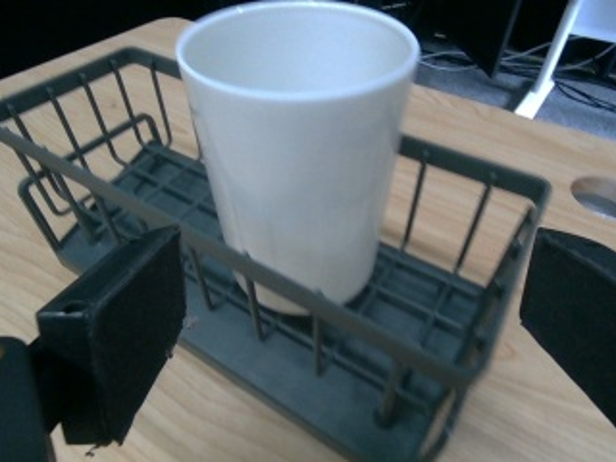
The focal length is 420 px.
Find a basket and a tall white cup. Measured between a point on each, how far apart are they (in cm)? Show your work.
Basket: pixel (366, 368), depth ≈ 18.5 cm
Tall white cup: pixel (295, 66), depth ≈ 16.5 cm
Gap across the image ≈ 13.0 cm
Depth gap = 18.5 - 16.5 = 2.0 cm
Distance = √(gap across the image² + depth gap²) = √(13.0² + 2.0²) = 13.2 cm
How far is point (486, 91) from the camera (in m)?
1.678
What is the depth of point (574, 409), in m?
0.196
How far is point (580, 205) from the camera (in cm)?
29.9
